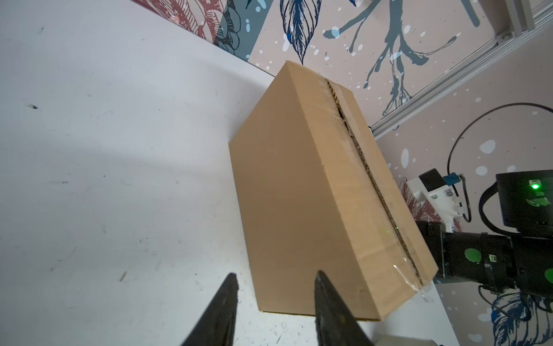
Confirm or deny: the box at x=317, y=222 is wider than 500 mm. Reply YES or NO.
NO
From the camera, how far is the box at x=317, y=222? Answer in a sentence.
The box at x=317, y=222 sits about 174 mm away.
